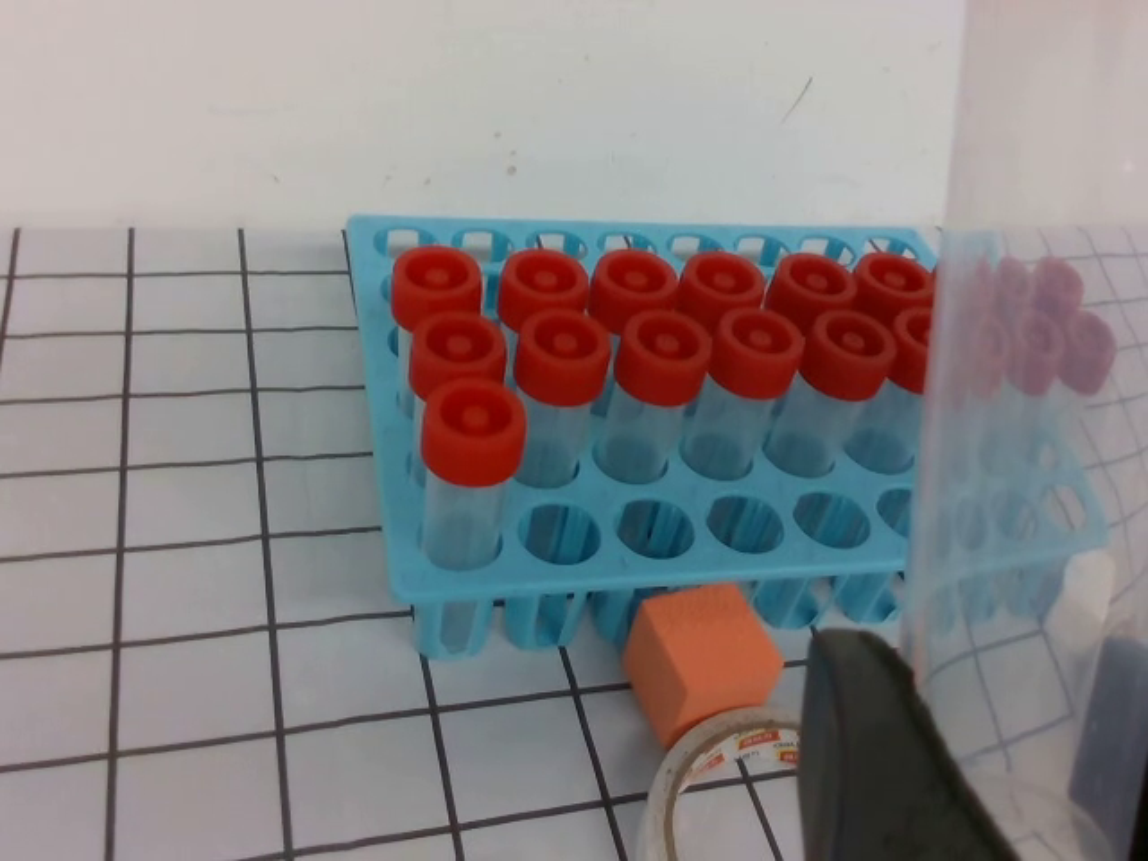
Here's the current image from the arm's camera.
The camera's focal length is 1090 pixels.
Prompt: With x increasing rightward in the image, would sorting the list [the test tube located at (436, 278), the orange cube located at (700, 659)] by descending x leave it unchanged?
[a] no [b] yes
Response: [a] no

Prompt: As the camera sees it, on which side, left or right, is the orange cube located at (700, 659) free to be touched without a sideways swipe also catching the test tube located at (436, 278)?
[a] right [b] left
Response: [a] right

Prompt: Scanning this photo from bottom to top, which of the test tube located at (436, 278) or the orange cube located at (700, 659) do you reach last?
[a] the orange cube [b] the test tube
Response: [b] the test tube

